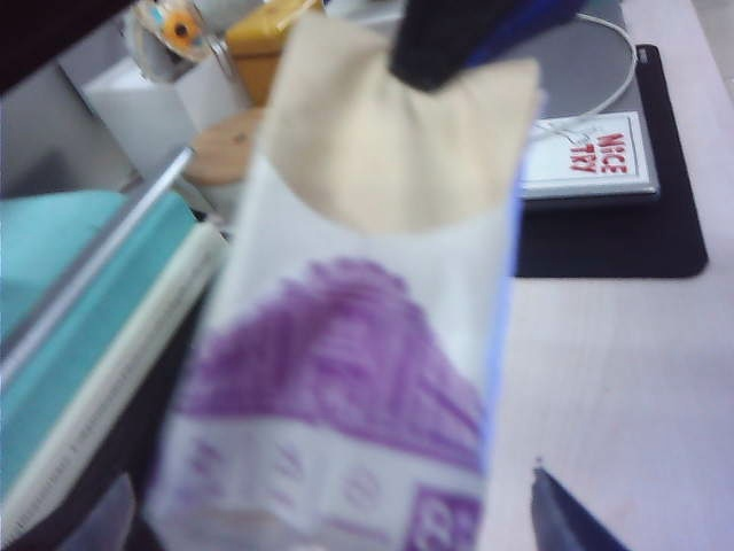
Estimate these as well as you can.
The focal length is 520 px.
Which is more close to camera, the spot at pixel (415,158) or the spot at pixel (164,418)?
The spot at pixel (415,158).
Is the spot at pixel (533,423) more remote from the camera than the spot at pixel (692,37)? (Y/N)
N.
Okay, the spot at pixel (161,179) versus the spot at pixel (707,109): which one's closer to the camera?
The spot at pixel (161,179).
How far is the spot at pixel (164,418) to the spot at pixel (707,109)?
Approximately 45.4 centimetres.
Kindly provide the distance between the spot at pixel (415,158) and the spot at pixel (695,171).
Approximately 35.9 centimetres.
